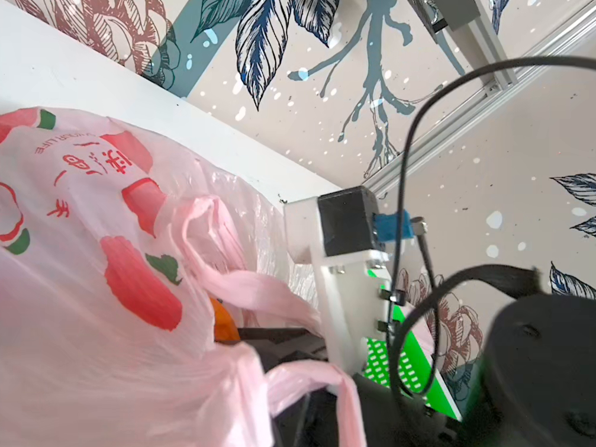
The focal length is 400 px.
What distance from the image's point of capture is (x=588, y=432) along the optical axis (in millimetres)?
115

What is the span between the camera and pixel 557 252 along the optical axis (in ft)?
2.662

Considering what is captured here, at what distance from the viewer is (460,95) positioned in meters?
0.930

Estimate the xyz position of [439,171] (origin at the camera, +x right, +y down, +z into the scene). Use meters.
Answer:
(0.322, -0.117, 0.985)

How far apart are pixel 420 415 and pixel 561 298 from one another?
7.9 centimetres

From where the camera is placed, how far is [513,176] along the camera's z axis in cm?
88.4

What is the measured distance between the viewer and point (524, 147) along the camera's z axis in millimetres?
883

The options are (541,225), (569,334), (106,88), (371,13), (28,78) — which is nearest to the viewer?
(569,334)

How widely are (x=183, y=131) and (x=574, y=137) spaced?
2.429ft

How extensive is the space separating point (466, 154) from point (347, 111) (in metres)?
0.302

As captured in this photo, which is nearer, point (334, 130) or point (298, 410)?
point (298, 410)

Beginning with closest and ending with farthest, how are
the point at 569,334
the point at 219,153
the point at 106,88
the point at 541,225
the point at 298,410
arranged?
the point at 569,334, the point at 298,410, the point at 106,88, the point at 219,153, the point at 541,225

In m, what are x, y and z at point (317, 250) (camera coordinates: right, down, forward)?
(0.008, 0.012, 0.200)

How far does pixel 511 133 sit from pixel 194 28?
2.273 feet

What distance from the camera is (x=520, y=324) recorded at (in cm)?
14.0

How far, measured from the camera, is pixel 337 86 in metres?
0.784

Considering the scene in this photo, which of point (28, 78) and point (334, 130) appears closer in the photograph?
point (28, 78)

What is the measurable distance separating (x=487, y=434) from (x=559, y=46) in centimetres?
96.1

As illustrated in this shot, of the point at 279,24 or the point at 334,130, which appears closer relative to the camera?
the point at 279,24

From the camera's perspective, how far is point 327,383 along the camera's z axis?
0.584ft

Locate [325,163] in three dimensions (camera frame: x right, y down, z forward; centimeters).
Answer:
(5.8, -13.3, 94.8)

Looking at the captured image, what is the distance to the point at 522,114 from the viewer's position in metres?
0.899

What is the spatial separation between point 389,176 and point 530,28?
1.293 ft
